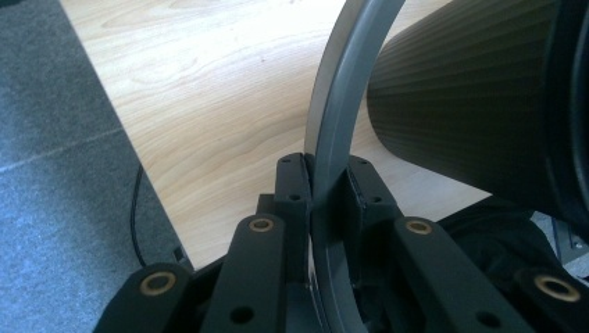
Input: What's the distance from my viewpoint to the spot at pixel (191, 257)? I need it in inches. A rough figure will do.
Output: about 16 in
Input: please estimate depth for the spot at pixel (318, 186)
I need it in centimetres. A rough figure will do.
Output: about 9 cm
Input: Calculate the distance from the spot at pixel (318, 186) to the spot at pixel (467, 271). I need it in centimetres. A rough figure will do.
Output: about 4 cm
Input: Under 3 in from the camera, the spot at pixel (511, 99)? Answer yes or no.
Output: no
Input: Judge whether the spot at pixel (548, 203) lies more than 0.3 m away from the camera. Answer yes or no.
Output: no
